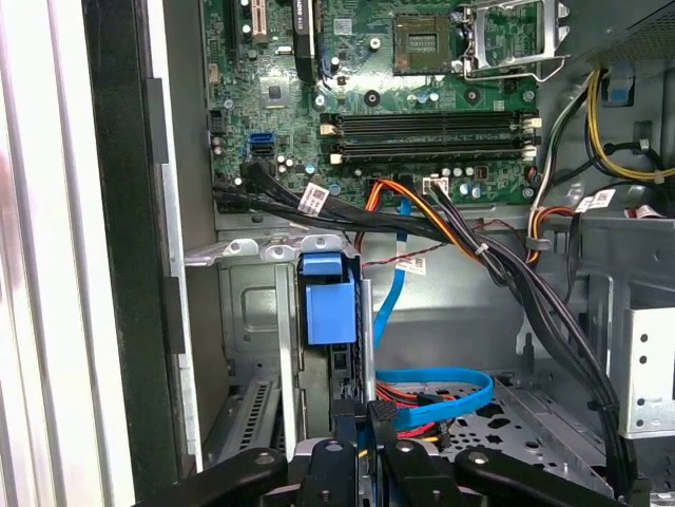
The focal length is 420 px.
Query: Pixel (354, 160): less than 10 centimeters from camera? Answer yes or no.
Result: no
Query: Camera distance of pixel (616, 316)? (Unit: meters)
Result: about 0.242 meters
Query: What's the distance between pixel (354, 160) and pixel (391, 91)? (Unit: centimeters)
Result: about 6.0 centimeters
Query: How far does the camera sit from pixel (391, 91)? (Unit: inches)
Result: about 12.2 inches
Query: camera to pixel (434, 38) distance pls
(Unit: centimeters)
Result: about 30.7 centimeters
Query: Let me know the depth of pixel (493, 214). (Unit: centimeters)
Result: about 33.2 centimeters
